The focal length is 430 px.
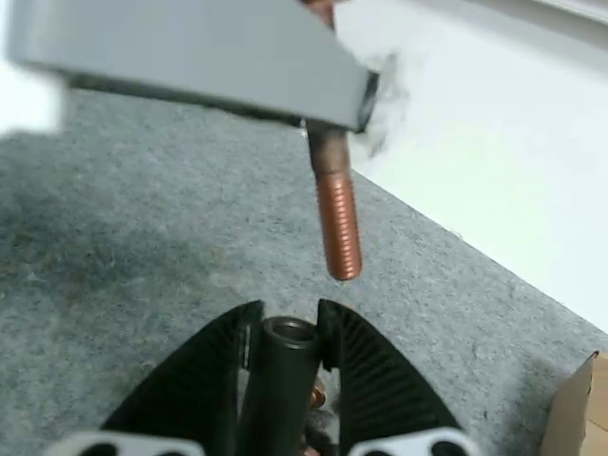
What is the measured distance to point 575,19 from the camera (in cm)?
38.4

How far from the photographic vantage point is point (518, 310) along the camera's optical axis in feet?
1.358

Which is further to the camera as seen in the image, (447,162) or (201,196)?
(447,162)

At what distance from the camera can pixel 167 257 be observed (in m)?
0.322

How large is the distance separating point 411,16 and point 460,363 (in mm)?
374

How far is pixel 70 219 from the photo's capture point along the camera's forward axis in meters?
0.325

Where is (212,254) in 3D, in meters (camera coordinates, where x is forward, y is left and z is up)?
(0.342, 0.083, -0.020)

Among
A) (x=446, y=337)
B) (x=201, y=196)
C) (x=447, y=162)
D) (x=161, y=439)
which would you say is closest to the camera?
(x=161, y=439)

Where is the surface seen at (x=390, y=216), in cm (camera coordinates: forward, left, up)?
(49.6, -8.7, 1.4)

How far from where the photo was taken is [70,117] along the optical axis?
1.490ft

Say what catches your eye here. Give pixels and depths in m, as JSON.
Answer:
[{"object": "sleeve", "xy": [283, 380], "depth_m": 0.118}, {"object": "bolt", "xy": [335, 219], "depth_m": 0.107}]

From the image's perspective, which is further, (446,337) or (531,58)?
(531,58)

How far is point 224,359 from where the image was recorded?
99mm

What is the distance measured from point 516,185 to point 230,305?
0.326 meters

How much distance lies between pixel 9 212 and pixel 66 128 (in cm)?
15.3

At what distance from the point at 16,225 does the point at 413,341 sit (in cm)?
30.1

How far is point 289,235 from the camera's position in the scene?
399mm

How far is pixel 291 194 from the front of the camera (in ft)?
1.524
